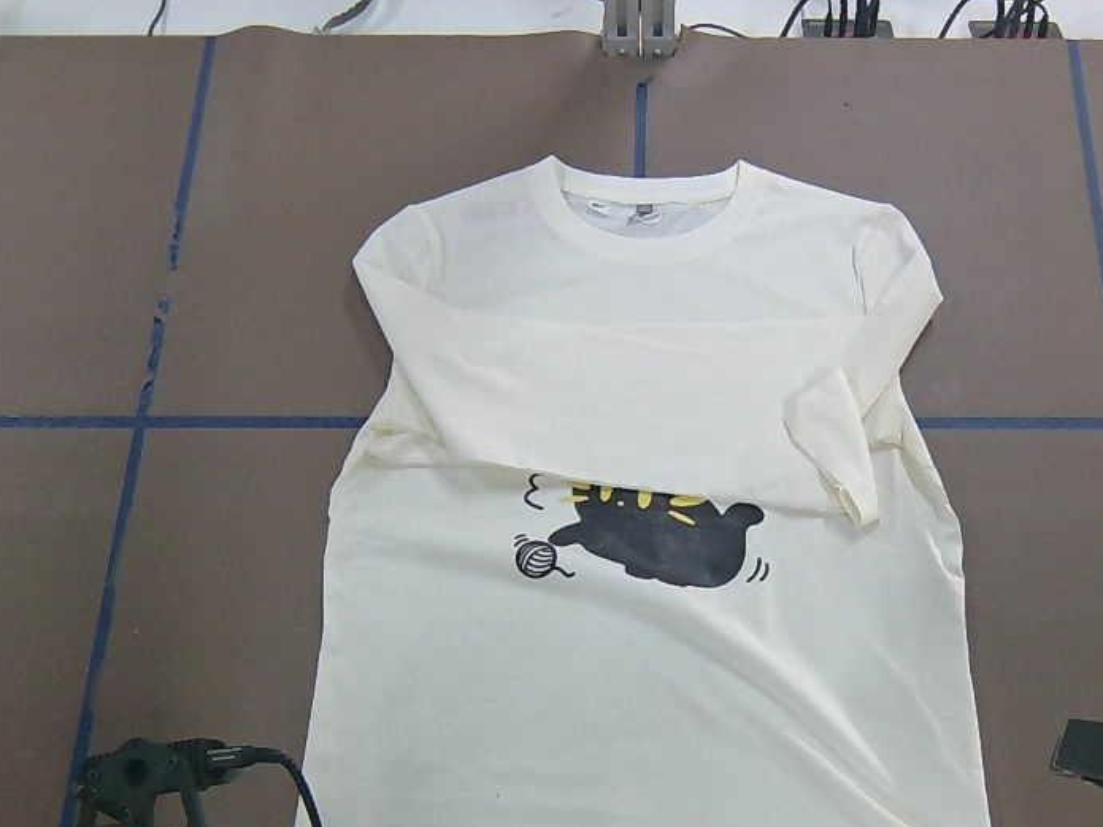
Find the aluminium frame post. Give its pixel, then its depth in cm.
(638, 21), 99.1 cm
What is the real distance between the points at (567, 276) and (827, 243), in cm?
22.6
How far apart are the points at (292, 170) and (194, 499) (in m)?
0.320
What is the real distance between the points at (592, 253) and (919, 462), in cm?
33.0
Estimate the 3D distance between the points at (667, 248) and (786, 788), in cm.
46.7
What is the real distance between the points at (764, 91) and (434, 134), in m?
0.304
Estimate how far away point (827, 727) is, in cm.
80.3
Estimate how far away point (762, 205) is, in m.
0.974
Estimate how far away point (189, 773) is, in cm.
58.7
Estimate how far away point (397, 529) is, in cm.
85.4
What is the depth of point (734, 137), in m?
1.000
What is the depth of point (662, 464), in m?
0.875
